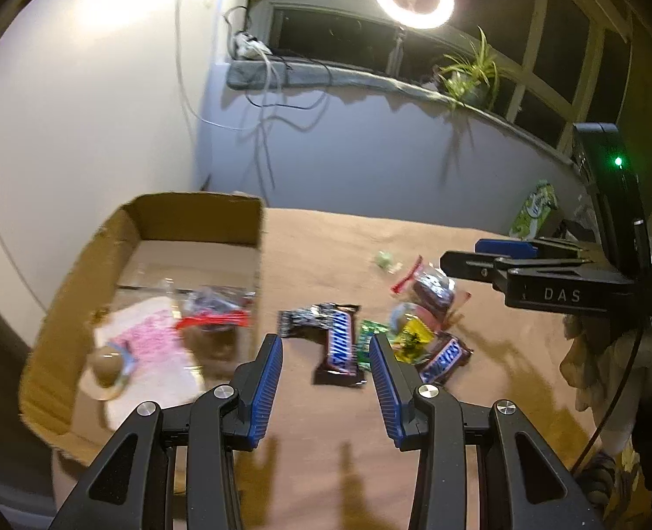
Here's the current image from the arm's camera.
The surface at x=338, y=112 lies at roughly 24.2 in from the camera.
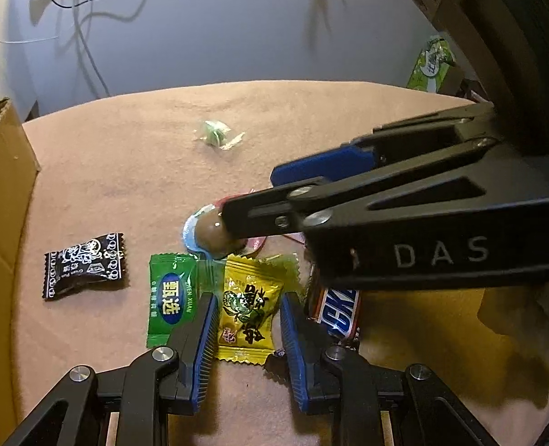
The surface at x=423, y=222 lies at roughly 1.8 in from the camera.
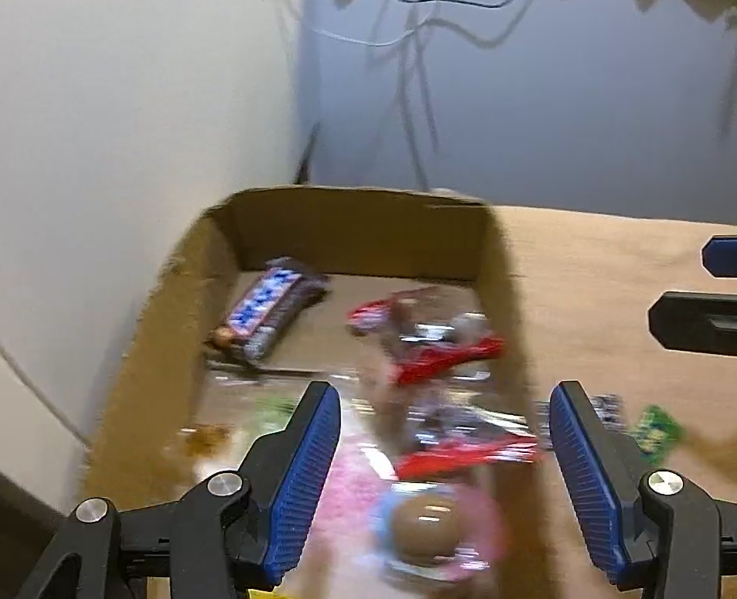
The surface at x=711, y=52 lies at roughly 20.8 in from the camera.
